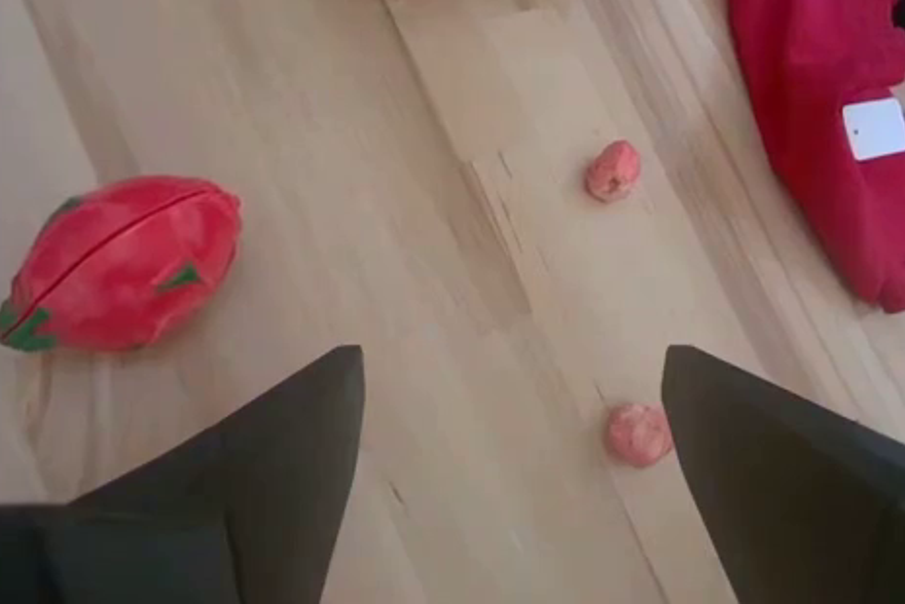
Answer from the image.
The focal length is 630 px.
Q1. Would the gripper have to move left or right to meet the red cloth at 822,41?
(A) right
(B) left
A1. A

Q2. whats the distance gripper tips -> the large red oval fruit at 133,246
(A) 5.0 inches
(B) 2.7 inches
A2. A

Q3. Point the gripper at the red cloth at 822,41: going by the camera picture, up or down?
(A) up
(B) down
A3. A

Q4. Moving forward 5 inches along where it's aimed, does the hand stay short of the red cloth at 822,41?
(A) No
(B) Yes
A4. B

